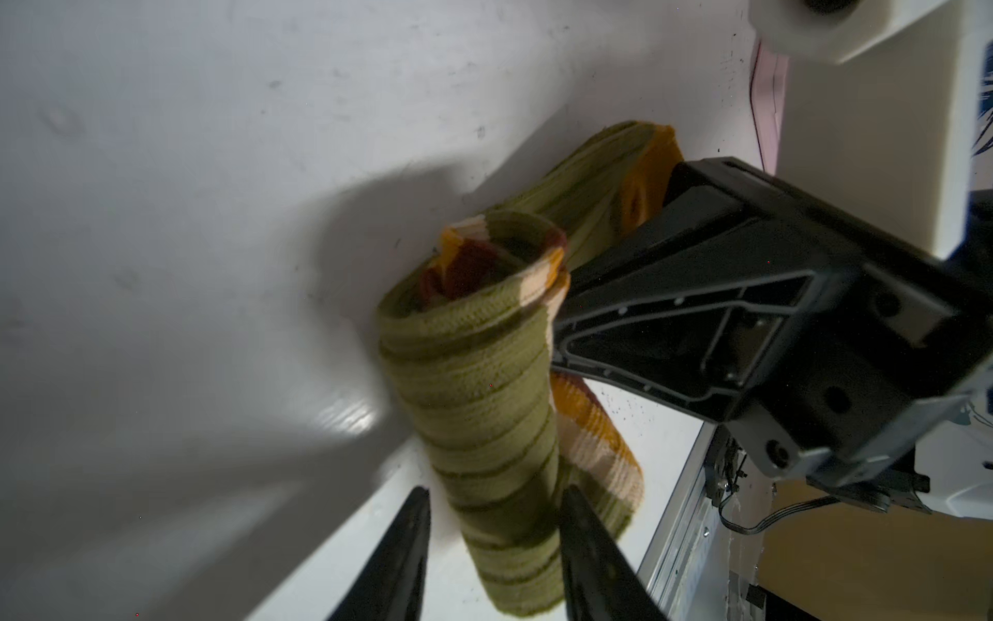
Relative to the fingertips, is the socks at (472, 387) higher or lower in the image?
Higher.
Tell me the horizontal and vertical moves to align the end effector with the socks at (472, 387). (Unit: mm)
4 millimetres left and 35 millimetres up.
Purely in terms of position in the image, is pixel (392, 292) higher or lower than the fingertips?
Higher.
